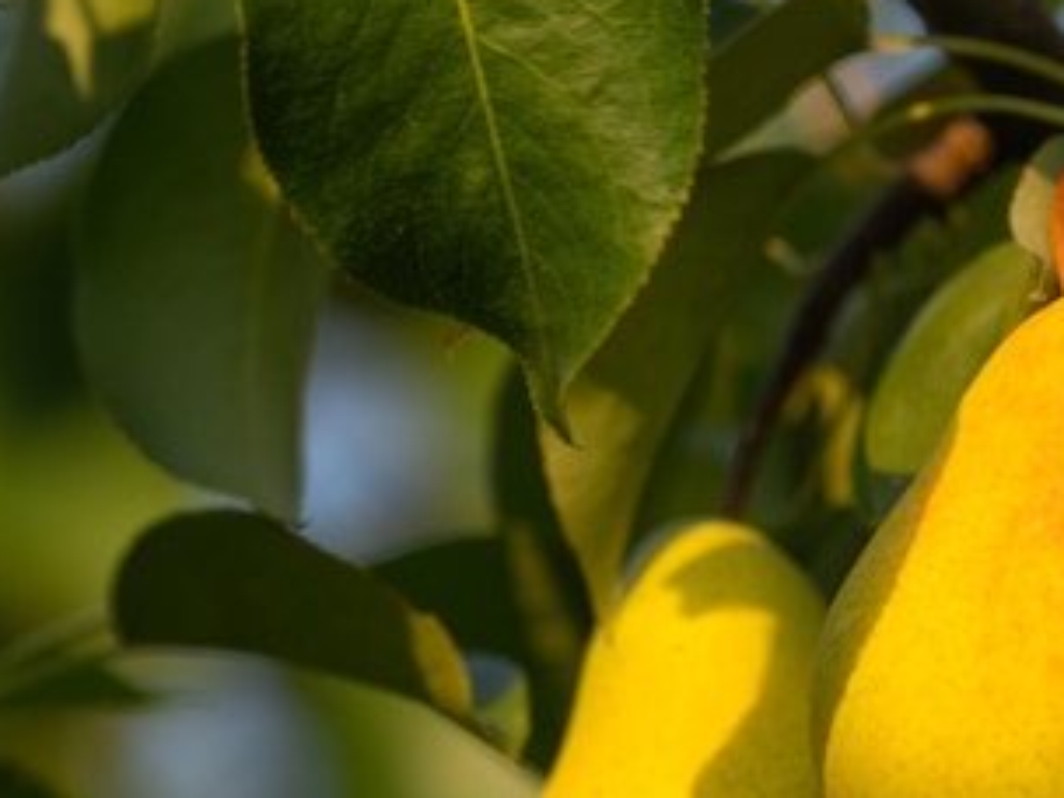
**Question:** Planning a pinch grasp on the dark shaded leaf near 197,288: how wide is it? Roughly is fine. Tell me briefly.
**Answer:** Approximately 38 mm.

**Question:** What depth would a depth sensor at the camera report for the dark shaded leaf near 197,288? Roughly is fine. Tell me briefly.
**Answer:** Roughly 833 mm.

